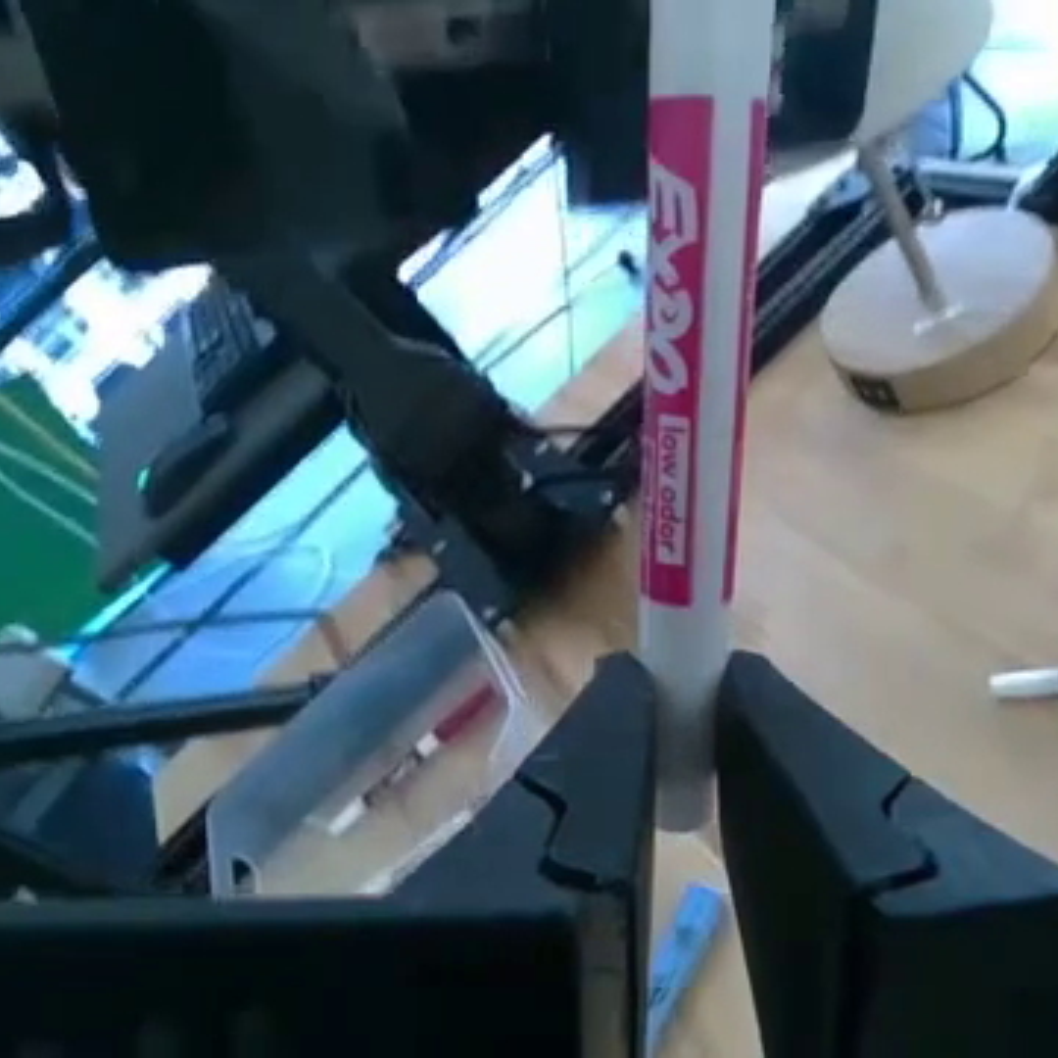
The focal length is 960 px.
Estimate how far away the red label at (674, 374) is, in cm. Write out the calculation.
Real size: about 4.5 cm
Edges: (669, 600), (682, 98)
Apparent size = sqrt((682 - 669)^2 + (600 - 98)^2) = 502 px
Depth = focal length * real size / apparent size = 960 * 4.5 / 502 = 8.6 cm
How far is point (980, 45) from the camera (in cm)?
42.0
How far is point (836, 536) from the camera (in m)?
0.53
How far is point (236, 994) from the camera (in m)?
0.04
